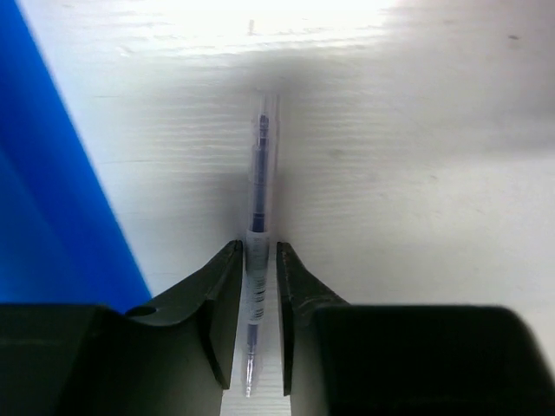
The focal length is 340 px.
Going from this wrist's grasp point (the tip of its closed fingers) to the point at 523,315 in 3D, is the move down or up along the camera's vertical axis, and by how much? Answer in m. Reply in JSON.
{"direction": "down", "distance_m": 0.035}

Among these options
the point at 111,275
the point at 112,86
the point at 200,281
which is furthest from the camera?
the point at 111,275

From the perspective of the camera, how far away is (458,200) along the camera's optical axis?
140mm

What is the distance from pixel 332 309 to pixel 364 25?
0.110m

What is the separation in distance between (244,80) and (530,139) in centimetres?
11.1

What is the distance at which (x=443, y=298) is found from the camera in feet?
0.529

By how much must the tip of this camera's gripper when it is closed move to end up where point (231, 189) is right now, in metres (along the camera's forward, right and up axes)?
(-0.011, -0.010, 0.026)

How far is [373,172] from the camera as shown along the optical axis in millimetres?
135

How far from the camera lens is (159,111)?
125mm

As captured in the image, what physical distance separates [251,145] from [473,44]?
3.33 inches

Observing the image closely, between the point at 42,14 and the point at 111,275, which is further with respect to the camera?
the point at 111,275

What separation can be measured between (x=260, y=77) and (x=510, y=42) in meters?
0.087

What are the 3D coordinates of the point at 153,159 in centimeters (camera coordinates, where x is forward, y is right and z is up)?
(13.3, -4.6, 2.0)

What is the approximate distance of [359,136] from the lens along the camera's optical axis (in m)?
0.129

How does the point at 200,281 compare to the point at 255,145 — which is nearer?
the point at 200,281

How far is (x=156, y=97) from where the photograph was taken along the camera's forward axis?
0.123 metres

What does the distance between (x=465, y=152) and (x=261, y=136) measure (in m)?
0.080

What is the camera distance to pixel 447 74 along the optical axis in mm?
120

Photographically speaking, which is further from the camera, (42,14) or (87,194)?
(87,194)

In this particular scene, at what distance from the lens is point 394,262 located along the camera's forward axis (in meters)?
0.153

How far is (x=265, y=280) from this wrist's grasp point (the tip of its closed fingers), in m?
0.015

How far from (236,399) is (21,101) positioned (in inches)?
6.92

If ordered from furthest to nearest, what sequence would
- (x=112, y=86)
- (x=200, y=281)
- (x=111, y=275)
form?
(x=111, y=275) > (x=112, y=86) > (x=200, y=281)

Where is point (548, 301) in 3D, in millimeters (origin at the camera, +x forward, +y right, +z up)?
(162, 134, -43)

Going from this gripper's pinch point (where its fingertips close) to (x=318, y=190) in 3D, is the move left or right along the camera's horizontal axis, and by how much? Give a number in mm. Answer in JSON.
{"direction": "right", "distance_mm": 25}

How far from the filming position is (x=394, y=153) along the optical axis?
0.132m

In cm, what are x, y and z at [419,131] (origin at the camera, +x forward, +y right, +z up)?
(12.8, 5.6, 3.0)
